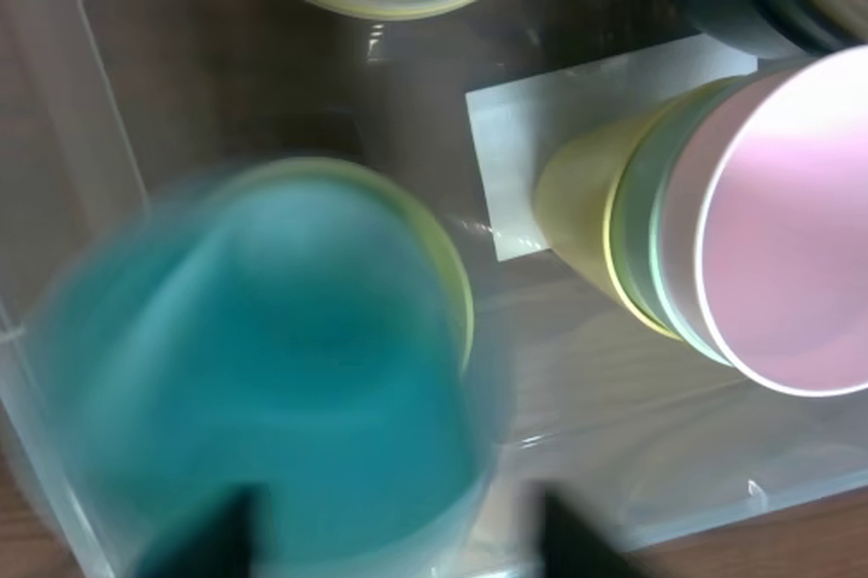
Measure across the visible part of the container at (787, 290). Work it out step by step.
True span ≈ 7.1 cm
Edges: (796, 73), (796, 394)
Apparent span = 394 − 73 = 321 px
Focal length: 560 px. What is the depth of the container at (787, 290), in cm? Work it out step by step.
Depth = focal length × true span ÷ apparent span = 560 × 7.1 ÷ 321 = 12.4 cm
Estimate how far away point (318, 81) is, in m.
0.22
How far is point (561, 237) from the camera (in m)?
0.21
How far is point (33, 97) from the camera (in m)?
0.21
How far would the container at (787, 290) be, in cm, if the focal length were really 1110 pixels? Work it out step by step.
Depth = focal length × true span ÷ apparent span = 1110 × 7.1 ÷ 321 = 24.6 cm
